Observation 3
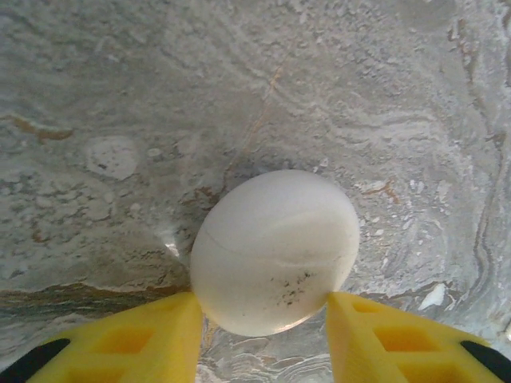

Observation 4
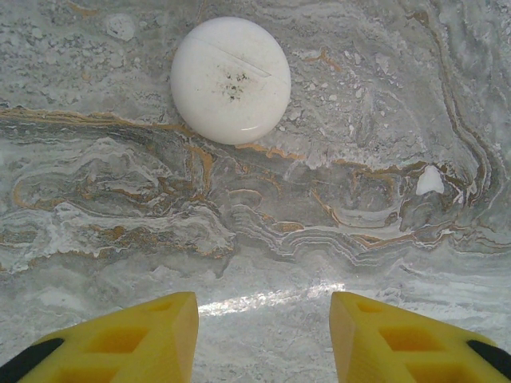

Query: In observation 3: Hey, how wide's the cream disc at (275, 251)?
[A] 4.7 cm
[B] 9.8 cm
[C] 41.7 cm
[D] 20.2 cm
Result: [A]
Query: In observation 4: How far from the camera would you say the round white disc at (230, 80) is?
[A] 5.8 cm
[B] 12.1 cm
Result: [B]
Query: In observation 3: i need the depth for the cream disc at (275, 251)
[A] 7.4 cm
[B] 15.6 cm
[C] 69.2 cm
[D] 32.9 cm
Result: [A]
